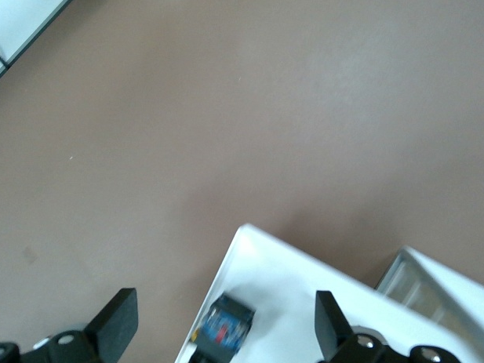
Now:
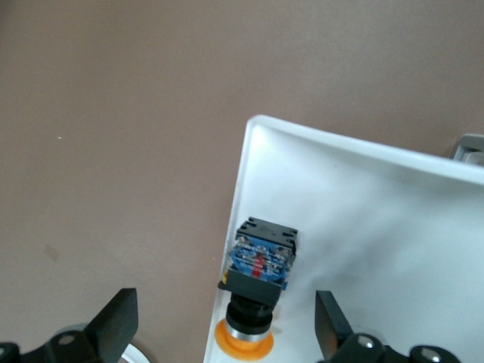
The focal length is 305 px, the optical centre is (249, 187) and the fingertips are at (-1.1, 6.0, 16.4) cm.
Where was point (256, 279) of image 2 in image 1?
[217, 344]
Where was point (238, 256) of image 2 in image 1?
[209, 323]
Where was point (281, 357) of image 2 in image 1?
out of view
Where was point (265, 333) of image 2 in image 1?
out of view
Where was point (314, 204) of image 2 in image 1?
[272, 293]
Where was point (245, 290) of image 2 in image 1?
[207, 350]
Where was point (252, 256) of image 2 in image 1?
[220, 325]
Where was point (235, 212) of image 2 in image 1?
[215, 287]
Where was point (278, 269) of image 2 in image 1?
[235, 339]
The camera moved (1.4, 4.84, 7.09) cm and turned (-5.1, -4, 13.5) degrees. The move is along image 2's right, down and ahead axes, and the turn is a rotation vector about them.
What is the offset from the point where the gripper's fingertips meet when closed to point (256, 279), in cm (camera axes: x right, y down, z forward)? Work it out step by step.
Match in image 1: (217, 344)
Lens distortion: small
With the camera's turn undone = (217, 344) rotated by (5.1, 4, -13.5) degrees = (272, 312)
Shift in y = 312 - 279 = 33 px
Pixels from centre = 312 - 187 = 125 px
Depth = (focal length * move down - pixels from centre * move ahead) / shift = (305 * 4.84 - 125 * 7.09) / 33 = (1476.2 - 886.25) / 33 = 589.95 / 33 = 17.9 cm
Right of the camera = (x - centre x) * depth / focal length = (256 - 249) * 17.9 / 305 = 0.4 cm
Down from the camera = (y - centre y) * depth / focal length = (279 - 187) * 17.9 / 305 = 5.4 cm
From the fingertips = (right, down, depth) - fingertips = (0.4, 5.4, 17.9) - (-1.1, 6.0, 16.4) = (1.5, -0.6, 1.5) cm
Is that point where the fingertips would close? no
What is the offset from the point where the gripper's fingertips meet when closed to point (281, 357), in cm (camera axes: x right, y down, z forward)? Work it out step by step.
Match in image 1: out of view, so can't triangulate
Depth ≈ 21.8 cm
Right of the camera = (x - centre x) * depth / focal length = (281 - 249) * 21.8 / 305 = 2.3 cm
Down from the camera = (y - centre y) * depth / focal length = (357 - 187) * 21.8 / 305 = 12.2 cm
From the fingertips = (right, down, depth) - fingertips = (2.3, 12.2, 21.8) - (-1.1, 6.0, 16.4) = (3.4, 6.2, 5.4) cm
Is that point where the fingertips would close? no
